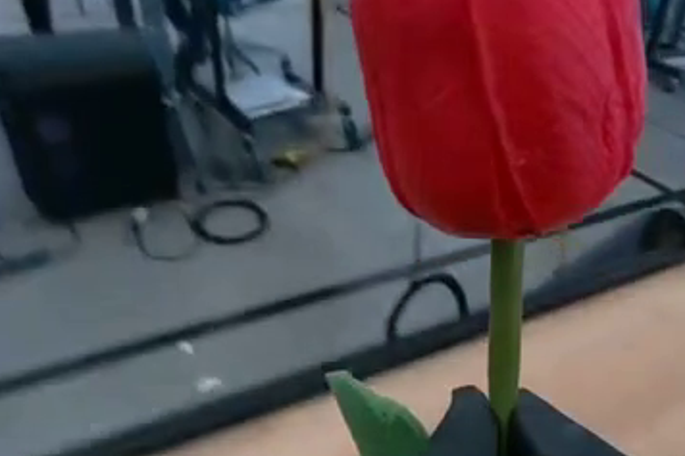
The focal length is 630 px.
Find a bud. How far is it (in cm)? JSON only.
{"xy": [499, 87], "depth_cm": 8.4}
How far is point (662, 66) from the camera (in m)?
4.485
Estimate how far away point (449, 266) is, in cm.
233.3
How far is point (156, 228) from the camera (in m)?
2.294
